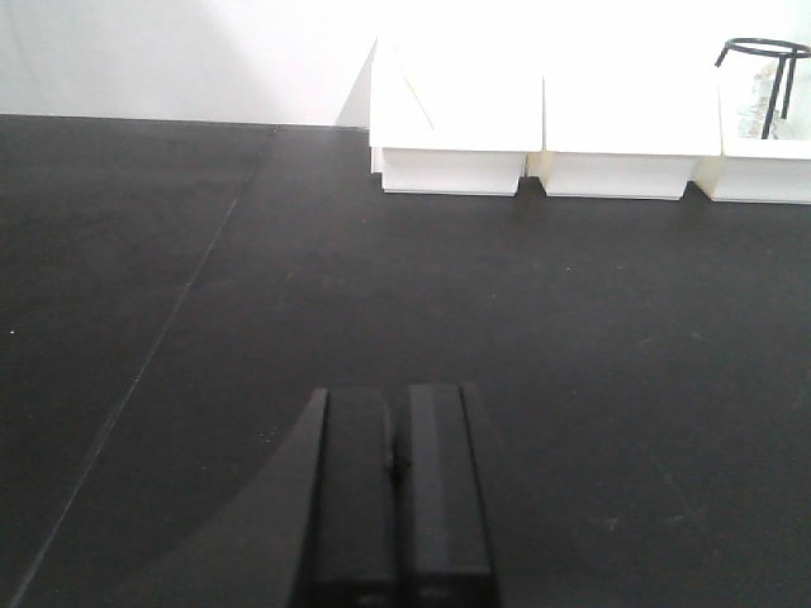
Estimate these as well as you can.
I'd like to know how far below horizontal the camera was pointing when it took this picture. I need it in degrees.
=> around 33 degrees
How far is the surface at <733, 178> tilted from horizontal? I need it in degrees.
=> around 71 degrees
